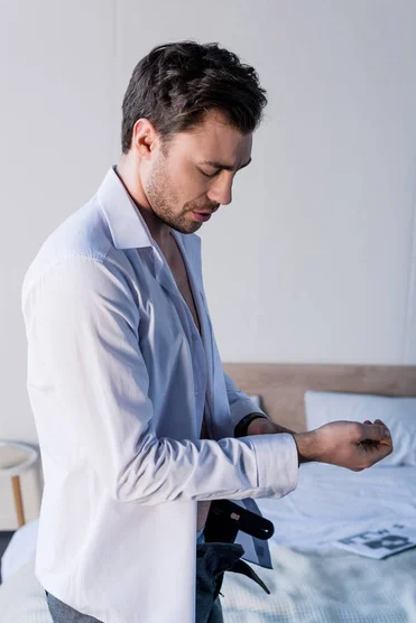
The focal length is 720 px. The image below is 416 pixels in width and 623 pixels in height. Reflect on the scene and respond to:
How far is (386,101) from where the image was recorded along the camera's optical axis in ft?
10.3

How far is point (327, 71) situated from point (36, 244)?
57.5 inches

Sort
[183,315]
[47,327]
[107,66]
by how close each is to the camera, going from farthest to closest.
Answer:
[107,66]
[183,315]
[47,327]

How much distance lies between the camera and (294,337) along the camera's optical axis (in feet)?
10.7

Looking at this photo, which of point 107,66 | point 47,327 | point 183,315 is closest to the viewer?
point 47,327

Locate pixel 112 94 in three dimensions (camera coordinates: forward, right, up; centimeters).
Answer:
(303, -40, 91)

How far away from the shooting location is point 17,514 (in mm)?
3115

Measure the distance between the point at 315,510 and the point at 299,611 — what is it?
0.73 m

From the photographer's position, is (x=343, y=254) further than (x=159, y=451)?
Yes

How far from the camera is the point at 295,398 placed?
3253 mm

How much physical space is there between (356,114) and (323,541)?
180 centimetres

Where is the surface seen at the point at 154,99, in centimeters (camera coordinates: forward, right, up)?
(111, -8, 33)

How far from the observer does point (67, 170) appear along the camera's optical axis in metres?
3.06

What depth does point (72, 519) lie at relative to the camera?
3.57ft

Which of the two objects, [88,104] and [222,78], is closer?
[222,78]

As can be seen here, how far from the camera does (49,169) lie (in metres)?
3.06

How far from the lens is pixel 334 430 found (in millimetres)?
1068

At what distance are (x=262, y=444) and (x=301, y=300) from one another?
2224 mm

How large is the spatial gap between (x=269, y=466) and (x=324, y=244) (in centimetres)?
226

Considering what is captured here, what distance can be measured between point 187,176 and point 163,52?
0.69 feet

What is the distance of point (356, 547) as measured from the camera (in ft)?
7.51

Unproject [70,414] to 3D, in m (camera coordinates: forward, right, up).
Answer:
(0.99, -0.19, -0.14)

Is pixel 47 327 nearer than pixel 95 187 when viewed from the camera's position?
Yes
